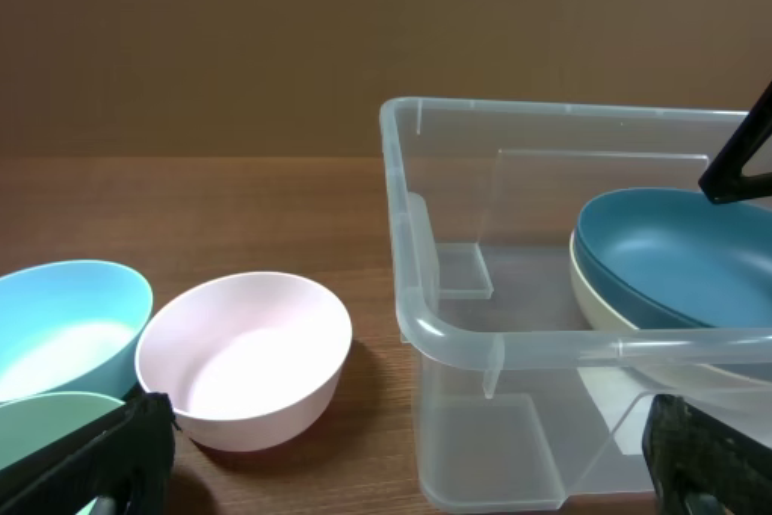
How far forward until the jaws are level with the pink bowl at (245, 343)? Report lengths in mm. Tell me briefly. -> Close to 196 mm.
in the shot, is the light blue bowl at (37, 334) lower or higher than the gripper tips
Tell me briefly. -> The light blue bowl at (37, 334) is higher in the shot.
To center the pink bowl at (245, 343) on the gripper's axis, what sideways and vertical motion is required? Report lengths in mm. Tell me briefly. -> The gripper should go 112 mm left and 133 mm down.
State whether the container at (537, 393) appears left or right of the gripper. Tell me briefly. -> From what I can see, right.
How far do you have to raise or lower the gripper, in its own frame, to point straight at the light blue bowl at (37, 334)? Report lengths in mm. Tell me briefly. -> It's 126 mm down in the gripper's frame.
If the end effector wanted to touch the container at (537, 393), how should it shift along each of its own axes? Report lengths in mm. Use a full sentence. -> The gripper should go 49 mm right, 62 mm down and 73 mm forward.
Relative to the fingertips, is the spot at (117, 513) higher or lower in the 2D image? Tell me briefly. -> In the 2D image, the spot at (117, 513) appears lower than the fingertips.
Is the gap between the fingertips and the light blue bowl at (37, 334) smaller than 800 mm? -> Yes.
